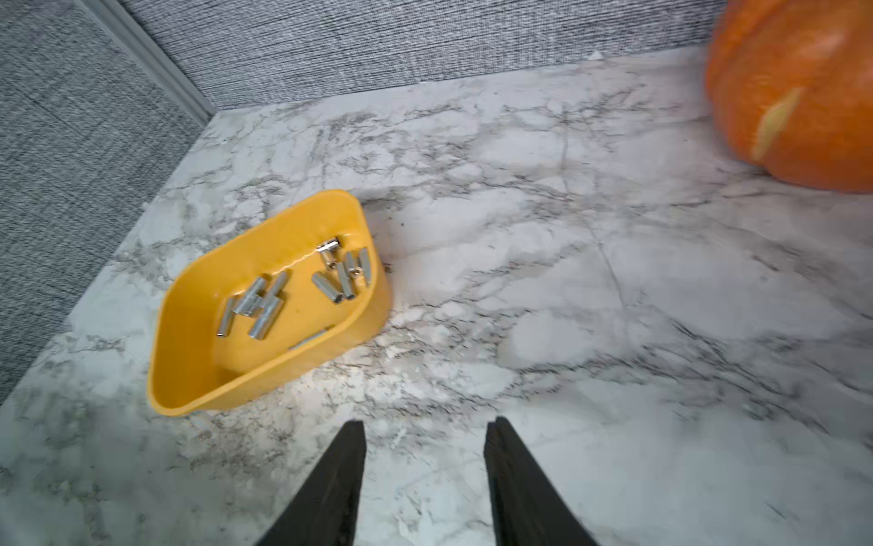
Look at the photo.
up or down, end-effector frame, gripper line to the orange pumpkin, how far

up 88 mm

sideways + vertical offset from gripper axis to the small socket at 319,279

left 123 mm and down 83 mm

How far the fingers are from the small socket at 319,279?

approx. 284 mm

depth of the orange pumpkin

approx. 211 mm

